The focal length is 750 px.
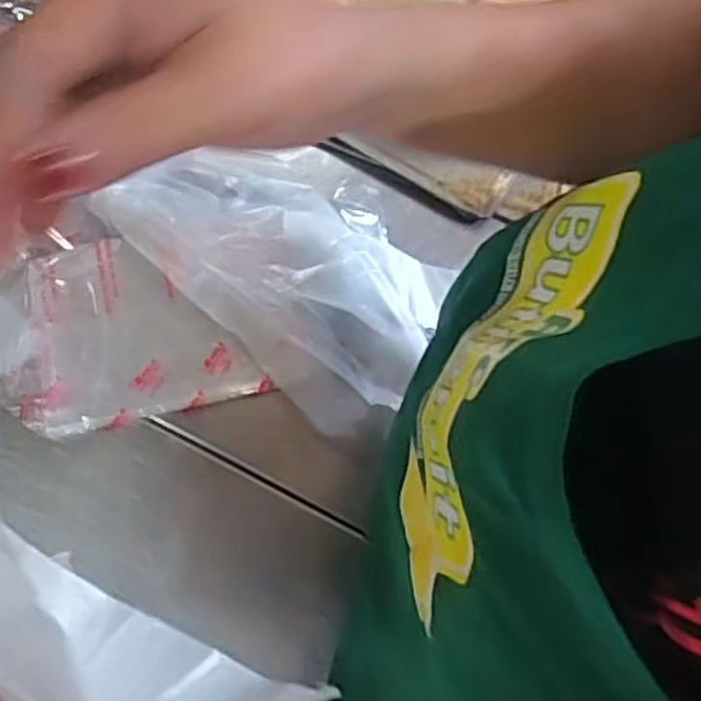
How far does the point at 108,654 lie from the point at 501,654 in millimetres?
116

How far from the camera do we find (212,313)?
52.6 centimetres

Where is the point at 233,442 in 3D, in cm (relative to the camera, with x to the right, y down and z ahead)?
(-8.2, 5.6, 51.3)

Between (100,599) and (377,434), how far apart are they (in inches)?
11.42

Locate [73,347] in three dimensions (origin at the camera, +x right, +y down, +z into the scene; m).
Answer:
(-0.191, -0.005, 0.499)

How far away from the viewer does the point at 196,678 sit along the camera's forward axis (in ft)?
0.848

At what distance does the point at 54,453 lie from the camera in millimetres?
498

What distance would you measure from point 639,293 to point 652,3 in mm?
151

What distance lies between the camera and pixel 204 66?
6.98 inches

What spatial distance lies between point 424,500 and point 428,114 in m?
0.139

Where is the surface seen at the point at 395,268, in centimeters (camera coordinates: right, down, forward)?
(2.9, -6.6, 55.9)

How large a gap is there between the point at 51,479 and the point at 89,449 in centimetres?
3.0

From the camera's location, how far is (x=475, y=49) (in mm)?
248

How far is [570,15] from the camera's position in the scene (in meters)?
0.284

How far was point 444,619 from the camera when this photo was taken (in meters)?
0.272

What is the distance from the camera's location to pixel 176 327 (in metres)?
0.522

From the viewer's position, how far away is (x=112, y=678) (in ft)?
0.812
